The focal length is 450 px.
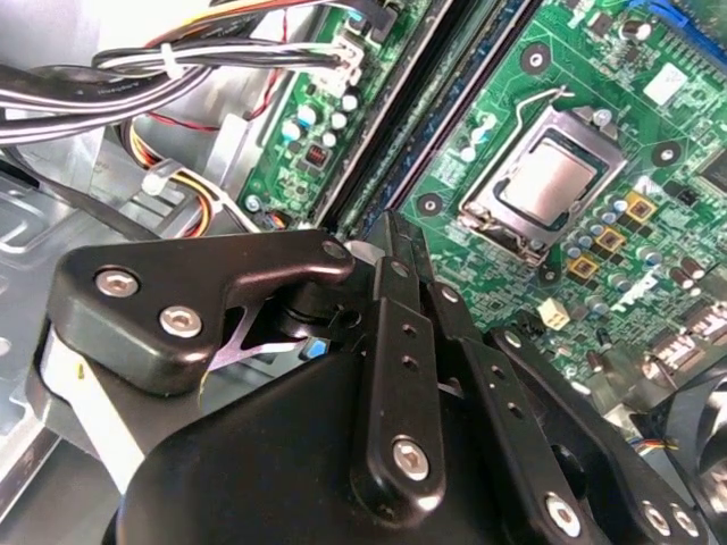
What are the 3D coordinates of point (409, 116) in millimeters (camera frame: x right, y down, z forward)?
(20, -65, 191)

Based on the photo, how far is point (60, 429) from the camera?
0.084 metres

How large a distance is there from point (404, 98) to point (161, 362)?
0.153 meters

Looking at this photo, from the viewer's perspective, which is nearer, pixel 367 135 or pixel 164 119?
pixel 367 135

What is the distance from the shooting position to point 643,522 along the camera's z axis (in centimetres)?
7.8

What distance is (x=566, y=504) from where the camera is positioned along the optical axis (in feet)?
0.227

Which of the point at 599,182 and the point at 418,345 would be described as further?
the point at 599,182

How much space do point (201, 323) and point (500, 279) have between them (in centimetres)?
18.8

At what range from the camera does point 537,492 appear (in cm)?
6.9

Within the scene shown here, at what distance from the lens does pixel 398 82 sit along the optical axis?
16.5 cm

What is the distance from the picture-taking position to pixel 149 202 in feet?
0.622

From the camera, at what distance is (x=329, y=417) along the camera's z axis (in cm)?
7.5

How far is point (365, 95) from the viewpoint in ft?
0.600

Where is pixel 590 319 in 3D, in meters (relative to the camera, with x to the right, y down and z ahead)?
(0.126, 0.028, 0.247)

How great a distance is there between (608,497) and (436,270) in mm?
155

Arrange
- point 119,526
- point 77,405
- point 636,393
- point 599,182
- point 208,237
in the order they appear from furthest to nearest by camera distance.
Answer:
point 636,393 → point 599,182 → point 208,237 → point 77,405 → point 119,526

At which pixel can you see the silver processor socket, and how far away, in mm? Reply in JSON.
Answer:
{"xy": [543, 187], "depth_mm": 202}

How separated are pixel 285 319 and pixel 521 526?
68 mm
